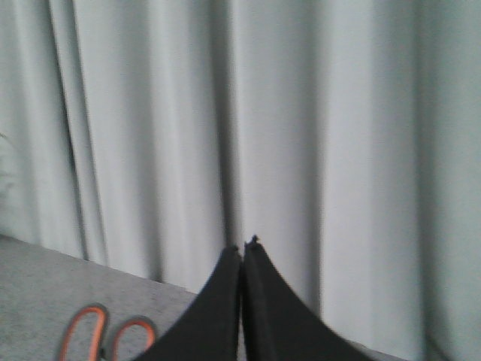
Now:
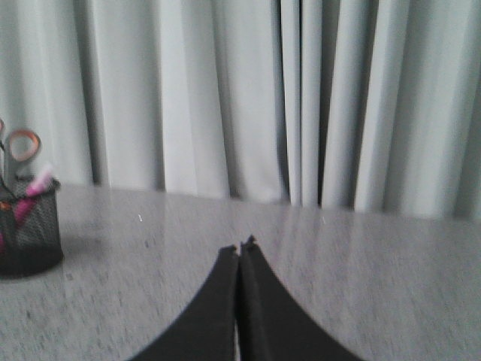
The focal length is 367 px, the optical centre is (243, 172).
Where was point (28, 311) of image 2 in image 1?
out of view
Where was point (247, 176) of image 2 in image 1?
[457, 328]
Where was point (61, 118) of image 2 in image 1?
[193, 216]
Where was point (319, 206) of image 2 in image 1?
out of view
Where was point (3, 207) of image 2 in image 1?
out of view
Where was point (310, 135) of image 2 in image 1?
out of view
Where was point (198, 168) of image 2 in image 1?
[376, 310]
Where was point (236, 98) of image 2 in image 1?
[447, 211]
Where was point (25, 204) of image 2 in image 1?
out of view
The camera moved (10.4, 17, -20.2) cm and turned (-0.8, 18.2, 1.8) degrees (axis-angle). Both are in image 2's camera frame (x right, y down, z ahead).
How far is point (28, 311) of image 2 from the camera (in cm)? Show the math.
In image 1: out of view, so can't triangulate
Depth by eye ~ 35.3 cm
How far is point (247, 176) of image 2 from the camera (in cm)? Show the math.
In image 1: (457, 328)
Lens distortion: small
Corrected for the turn = (457, 328) rotated by (0.8, -18.2, -1.8) degrees = (325, 300)
Disparity in y = 300 - 176 = 124 px
Pixels from centre = 300 - 172 = 128 px
Depth = (focal length * move down - pixels from centre * move ahead) / disparity = (367 * 17 - 128 * (-20.2)) / 124 = (6239 - (-2585.6)) / 124 = 8824.6 / 124 = 71.2 cm
